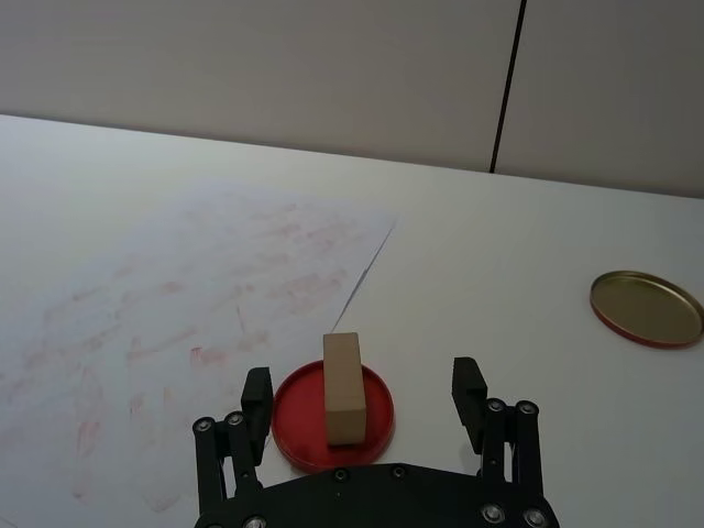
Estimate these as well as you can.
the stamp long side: 2 in
